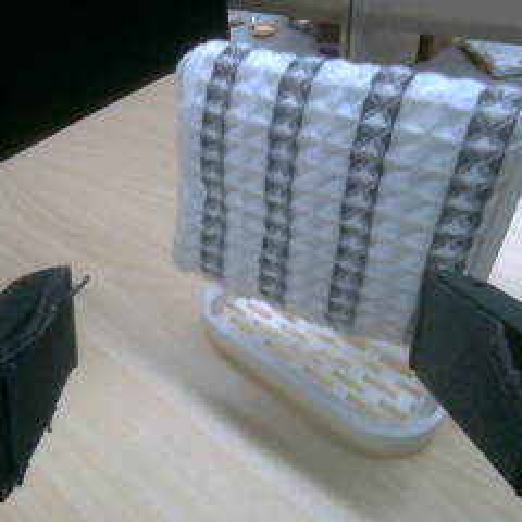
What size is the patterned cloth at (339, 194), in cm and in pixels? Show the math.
Actual size ≈ 14.1 cm
Edges: (182, 167), (507, 223)
Size in the image = √((507 − 182)² + (223 − 167)²) = 330 px
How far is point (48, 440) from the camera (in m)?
0.297
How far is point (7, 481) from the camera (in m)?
0.069
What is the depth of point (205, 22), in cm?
142.3
